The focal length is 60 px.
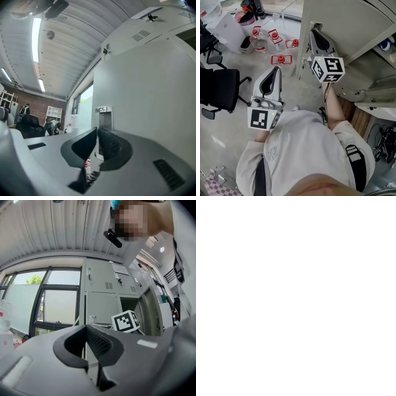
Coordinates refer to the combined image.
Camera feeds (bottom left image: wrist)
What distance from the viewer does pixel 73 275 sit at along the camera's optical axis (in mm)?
1427

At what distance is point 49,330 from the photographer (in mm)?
759

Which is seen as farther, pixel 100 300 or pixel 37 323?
pixel 37 323

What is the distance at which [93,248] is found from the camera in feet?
4.321

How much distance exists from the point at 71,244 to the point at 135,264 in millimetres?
2496

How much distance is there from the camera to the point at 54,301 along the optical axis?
109.4 cm

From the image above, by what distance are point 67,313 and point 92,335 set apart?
1247 millimetres

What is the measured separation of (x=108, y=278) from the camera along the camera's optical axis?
21.02 inches

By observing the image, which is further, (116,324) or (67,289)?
(67,289)

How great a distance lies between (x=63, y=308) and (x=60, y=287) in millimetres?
497

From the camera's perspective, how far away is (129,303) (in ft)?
2.123

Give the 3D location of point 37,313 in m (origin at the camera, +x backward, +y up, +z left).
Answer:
(-0.788, -0.330, 1.240)

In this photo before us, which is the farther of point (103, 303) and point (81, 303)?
point (103, 303)

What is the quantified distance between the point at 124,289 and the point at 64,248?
1.776 m

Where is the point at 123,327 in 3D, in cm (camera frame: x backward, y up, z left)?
(-16.4, -8.9, -7.9)

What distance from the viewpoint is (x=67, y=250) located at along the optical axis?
111.0 centimetres

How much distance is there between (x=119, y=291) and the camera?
0.507 m
